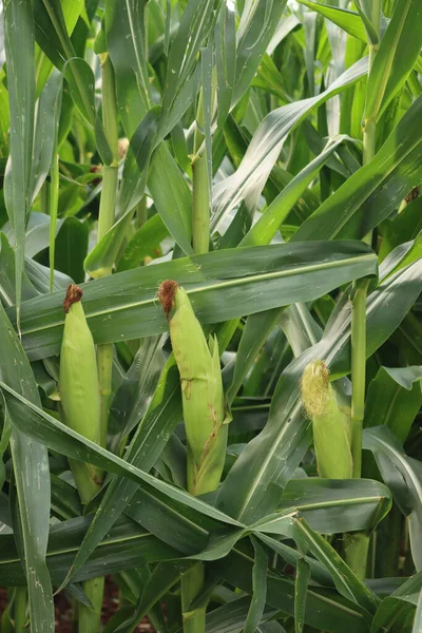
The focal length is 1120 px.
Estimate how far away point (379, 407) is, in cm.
155.0
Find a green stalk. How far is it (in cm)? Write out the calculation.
Position in the image: (357, 350)
Edges: (357, 574), (373, 0)
Span in the image = √((373 − 357)² + (574 − 0)²) = 574 px
Real span ≈ 70.1 cm
Distance from the camera = focal length × real span / span in the image = 1120 × 70.1 / 574 = 136.8 cm
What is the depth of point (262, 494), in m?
1.299
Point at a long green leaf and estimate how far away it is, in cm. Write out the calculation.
Position in the image: (205, 289)
Edges: (21, 327), (372, 254)
Span in the image = √((372 − 21)² + (327 − 254)²) = 359 px
Real span ≈ 42.3 cm
Distance from the camera = focal length × real span / span in the image = 1120 × 42.3 / 359 = 132.0 cm
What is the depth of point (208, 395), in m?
1.283
